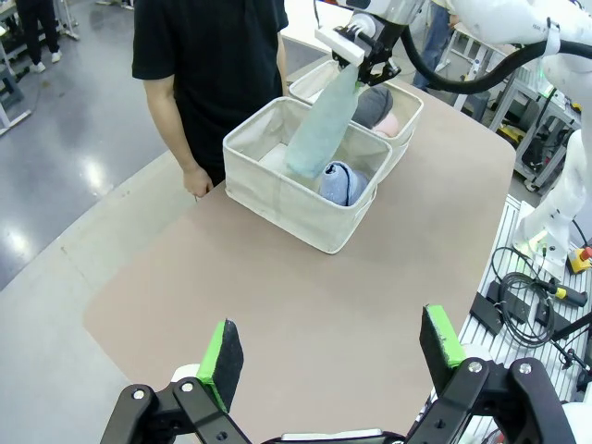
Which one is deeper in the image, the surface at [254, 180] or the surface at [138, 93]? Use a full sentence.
Looking at the surface at [138, 93] and the surface at [254, 180], the one further back is the surface at [138, 93].
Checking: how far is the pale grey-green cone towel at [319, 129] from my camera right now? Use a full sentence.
The pale grey-green cone towel at [319, 129] sits 0.545 m from the camera.
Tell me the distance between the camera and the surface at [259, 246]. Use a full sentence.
The surface at [259, 246] appears at a camera distance of 0.647 m.
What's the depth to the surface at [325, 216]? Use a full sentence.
Looking through the camera, the surface at [325, 216] is about 0.577 m away.
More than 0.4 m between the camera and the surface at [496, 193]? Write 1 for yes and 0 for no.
1
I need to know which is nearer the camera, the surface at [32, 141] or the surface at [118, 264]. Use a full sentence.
When the surface at [32, 141] and the surface at [118, 264] are compared by distance to the camera, the closer is the surface at [118, 264].
